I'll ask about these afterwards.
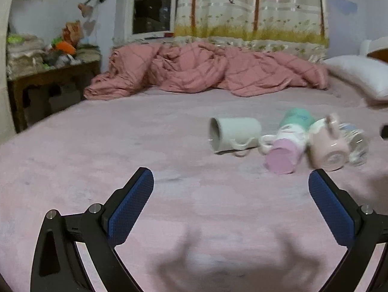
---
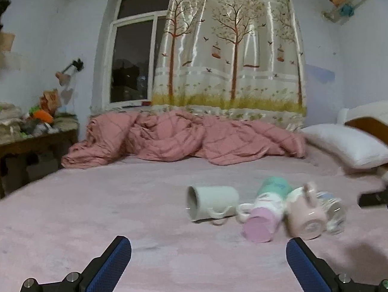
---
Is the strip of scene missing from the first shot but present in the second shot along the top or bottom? top
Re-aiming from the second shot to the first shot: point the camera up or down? down
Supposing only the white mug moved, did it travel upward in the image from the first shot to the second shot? no
